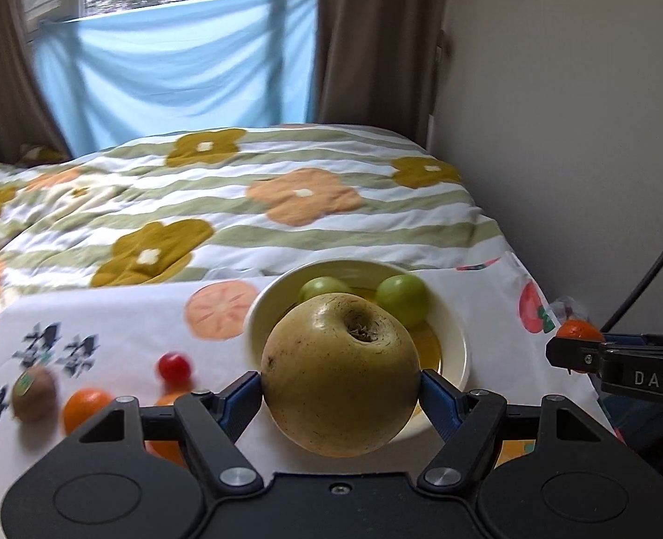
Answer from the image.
camera range to point (x=396, y=153): 1.145m
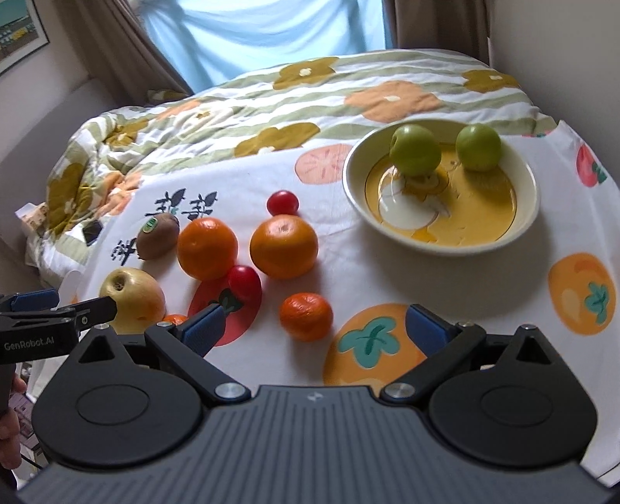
camera range to point (x=438, y=238): 0.241m
